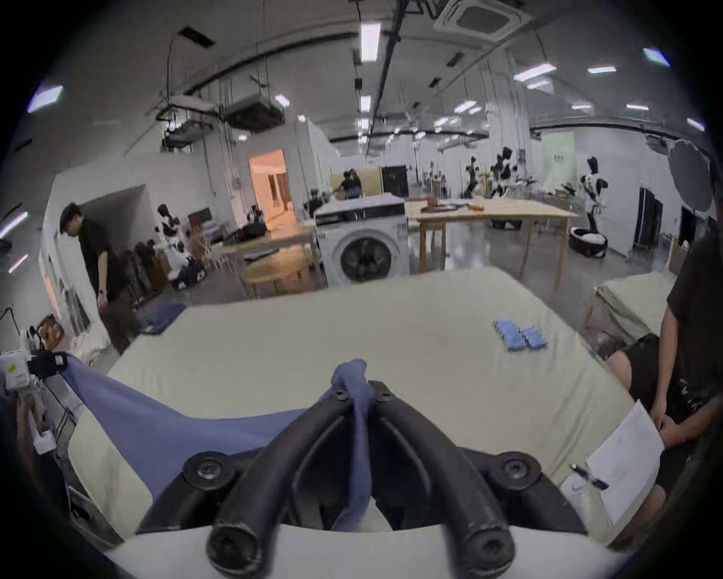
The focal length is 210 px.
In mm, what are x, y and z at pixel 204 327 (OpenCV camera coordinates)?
(-708, 172, 791)

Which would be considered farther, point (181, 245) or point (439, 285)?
point (181, 245)

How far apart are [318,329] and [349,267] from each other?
84.1 cm

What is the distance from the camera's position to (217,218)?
504.7cm

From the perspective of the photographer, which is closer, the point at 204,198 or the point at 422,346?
the point at 422,346

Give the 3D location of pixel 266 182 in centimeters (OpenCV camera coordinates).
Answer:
(-286.4, -321.2, 551.4)

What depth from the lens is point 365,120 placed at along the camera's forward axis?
6026 millimetres

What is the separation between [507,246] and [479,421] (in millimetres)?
3228

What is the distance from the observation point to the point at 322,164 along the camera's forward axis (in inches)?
243.62

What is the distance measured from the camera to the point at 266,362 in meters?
0.584

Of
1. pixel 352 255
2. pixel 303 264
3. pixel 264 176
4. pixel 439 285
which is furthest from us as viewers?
pixel 264 176

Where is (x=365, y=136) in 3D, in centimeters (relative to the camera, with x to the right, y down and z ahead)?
(15.7, -542.7, 633.8)

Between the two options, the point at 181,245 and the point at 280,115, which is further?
the point at 280,115

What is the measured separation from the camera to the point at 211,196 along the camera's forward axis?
4.753m

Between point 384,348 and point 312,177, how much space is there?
240.10 inches

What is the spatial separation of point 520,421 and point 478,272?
720 millimetres

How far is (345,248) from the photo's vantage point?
140.5 centimetres

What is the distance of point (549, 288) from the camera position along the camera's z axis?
1618 mm

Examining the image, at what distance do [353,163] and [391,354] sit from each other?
7.826 m

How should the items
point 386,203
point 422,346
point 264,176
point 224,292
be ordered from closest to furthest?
1. point 422,346
2. point 386,203
3. point 224,292
4. point 264,176

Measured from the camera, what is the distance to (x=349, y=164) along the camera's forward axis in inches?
268.83

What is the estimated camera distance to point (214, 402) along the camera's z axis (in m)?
0.447

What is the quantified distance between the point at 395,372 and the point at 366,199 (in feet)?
4.636
